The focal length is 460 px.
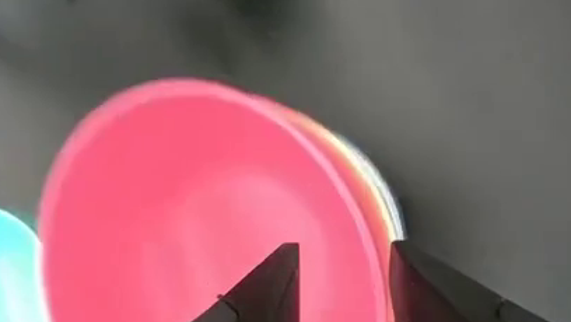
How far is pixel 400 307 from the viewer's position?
0.309 feet

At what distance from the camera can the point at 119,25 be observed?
0.423m

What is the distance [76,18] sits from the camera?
43.9cm

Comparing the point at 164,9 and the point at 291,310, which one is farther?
the point at 164,9

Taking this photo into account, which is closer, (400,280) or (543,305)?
(400,280)

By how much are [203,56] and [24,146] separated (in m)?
0.204

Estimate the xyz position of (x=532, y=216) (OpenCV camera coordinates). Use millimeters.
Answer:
(174, 39, 311)

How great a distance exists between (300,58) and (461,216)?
0.572ft

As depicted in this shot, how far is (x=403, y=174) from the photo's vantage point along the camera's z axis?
34.1 cm

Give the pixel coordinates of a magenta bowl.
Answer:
[186, 223]

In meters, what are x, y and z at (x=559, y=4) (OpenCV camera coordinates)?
(0.188, -0.107, 0.309)

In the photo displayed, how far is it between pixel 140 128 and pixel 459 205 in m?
0.225

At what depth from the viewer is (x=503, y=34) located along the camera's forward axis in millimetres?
319

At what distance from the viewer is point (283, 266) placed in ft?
0.293

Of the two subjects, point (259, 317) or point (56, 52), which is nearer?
point (259, 317)

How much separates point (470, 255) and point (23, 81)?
0.435 meters

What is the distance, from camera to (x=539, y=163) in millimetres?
313

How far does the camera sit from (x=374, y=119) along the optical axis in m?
0.349
